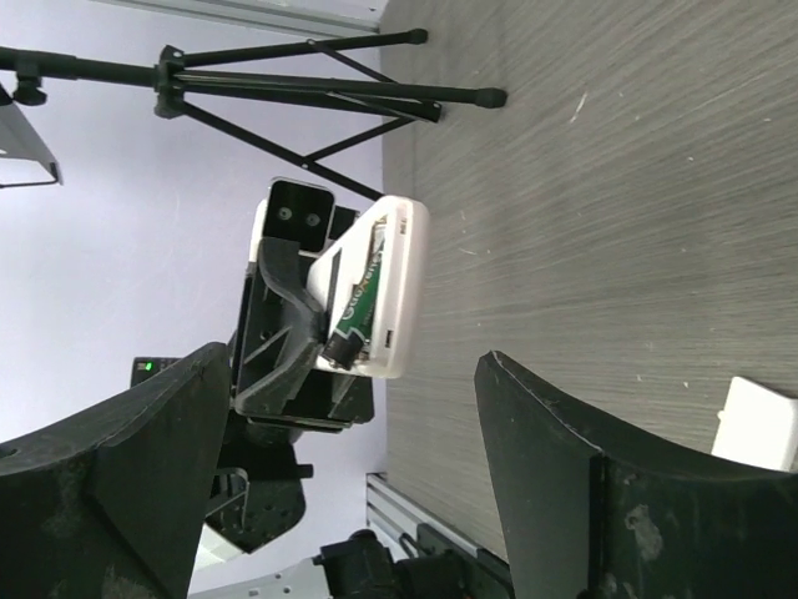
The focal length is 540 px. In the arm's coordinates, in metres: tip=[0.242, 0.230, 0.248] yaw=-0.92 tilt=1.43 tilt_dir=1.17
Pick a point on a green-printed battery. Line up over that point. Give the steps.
Green-printed battery: pixel (360, 293)
Going straight down, the gripper lands at: (406, 363)
Offset right in the picture ≈ -0.011 m
Offset up in the picture ≈ 0.021 m
Picture right, in the arm's axes = (cos(yaw), sin(yaw)) = (cos(-0.92), sin(-0.92)) = (0.606, -0.796)
Picture up, in the arm's axes = (-sin(yaw), cos(yaw)) = (0.796, 0.606)
Move = offset right × picture right + offset up × picture up = -0.011 × (0.606, -0.796) + 0.021 × (0.796, 0.606) = (0.010, 0.021) m
Goal = tip + move = (0.242, 0.230) + (0.010, 0.021) = (0.252, 0.251) m
Length of the move = √(0.010² + 0.021²) = 0.023 m
Lined up before moving (within 0.02 m)? 0.023 ≥ 0.02, so no
